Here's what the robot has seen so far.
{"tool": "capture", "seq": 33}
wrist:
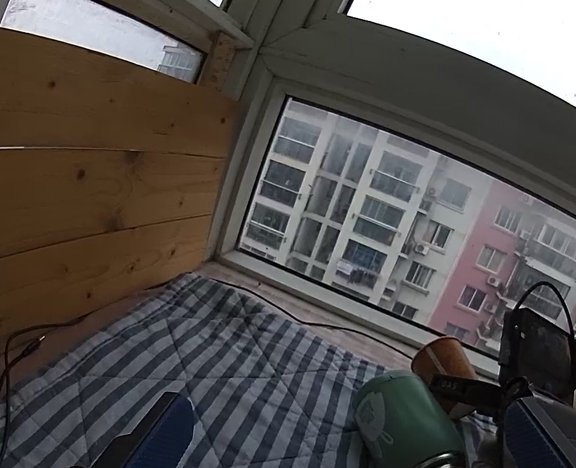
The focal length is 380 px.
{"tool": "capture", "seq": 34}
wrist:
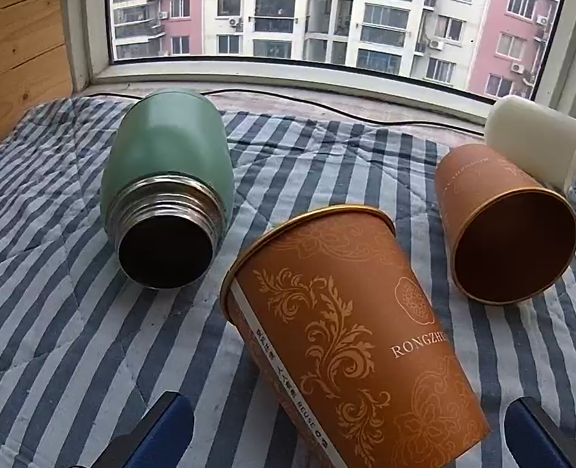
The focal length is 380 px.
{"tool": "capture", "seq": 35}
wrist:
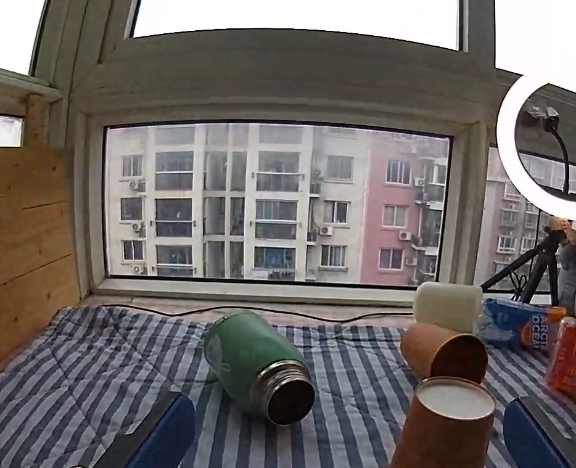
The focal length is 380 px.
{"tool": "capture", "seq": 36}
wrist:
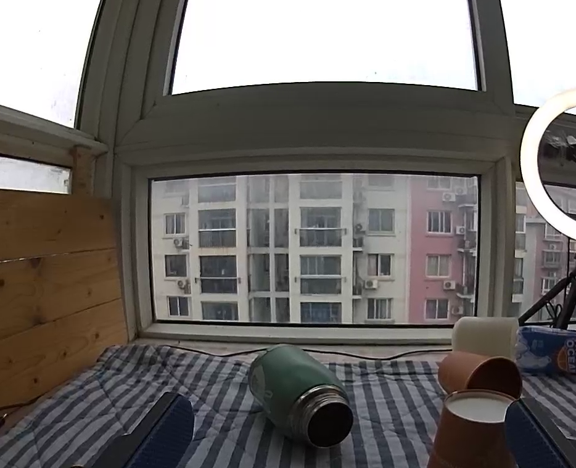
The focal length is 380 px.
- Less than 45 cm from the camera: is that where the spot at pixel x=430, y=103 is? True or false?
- False.
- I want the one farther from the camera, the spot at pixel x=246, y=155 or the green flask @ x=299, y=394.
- The spot at pixel x=246, y=155, it's more distant.
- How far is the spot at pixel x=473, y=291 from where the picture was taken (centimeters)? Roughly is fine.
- 65 cm.
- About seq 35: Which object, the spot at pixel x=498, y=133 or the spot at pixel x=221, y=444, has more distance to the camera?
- Looks like the spot at pixel x=498, y=133.
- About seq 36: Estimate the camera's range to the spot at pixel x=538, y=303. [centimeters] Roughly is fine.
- It's 57 cm away.
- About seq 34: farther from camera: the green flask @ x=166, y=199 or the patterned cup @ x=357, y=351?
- The green flask lies farther out.
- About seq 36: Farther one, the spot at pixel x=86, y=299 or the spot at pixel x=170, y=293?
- Looks like the spot at pixel x=170, y=293.
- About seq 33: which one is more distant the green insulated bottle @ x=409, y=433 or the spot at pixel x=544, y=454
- That's the green insulated bottle @ x=409, y=433.
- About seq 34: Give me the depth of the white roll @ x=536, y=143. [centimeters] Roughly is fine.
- I'd estimate 29 cm.
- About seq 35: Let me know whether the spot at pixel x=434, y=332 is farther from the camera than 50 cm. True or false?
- False.
